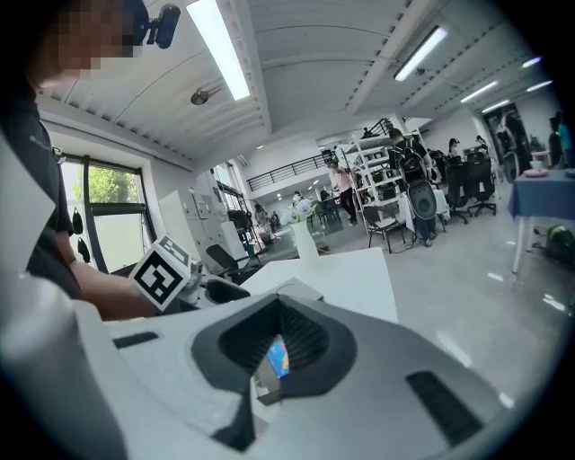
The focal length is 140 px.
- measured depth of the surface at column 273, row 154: 3.3 m
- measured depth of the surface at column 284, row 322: 0.1 m
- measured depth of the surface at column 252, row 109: 1.7 m
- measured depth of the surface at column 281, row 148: 3.3 m
